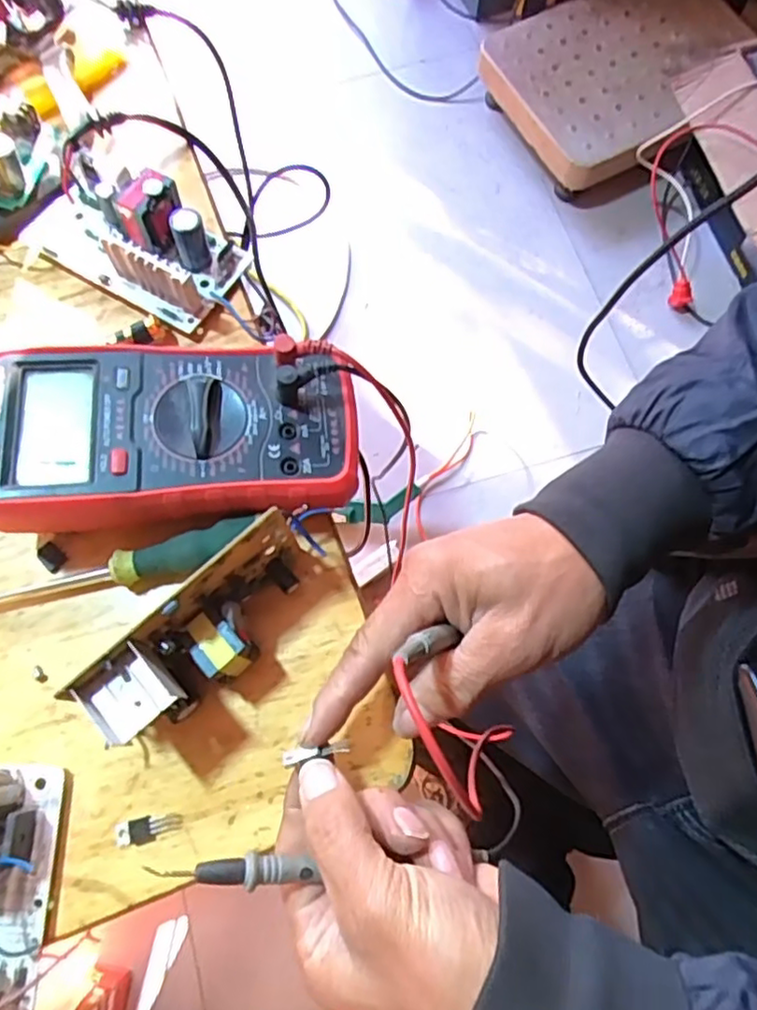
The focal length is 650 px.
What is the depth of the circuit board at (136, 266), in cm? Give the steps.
Edges: (30, 243), (191, 152)
Real size ≈ 10.8 cm
Size in the image = √((191 - 30)² + (243 - 152)²) = 185 px
Distance = focal length · real size / size in the image = 650 · 10.8 / 185 = 37.9 cm
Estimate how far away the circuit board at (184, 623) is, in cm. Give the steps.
Edges: (90, 720), (296, 539)
Real size ≈ 12.8 cm
Size in the image = √((296 - 90)² + (720 - 539)²) = 274 px
Distance = focal length · real size / size in the image = 650 · 12.8 / 274 = 30.4 cm
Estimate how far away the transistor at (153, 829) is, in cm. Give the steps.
Edges: (115, 837), (182, 822)
Real size ≈ 3.2 cm
Size in the image = √((182 - 115)² + (837 - 822)²) = 69 px
Distance = focal length · real size / size in the image = 650 · 3.2 / 69 = 30.1 cm
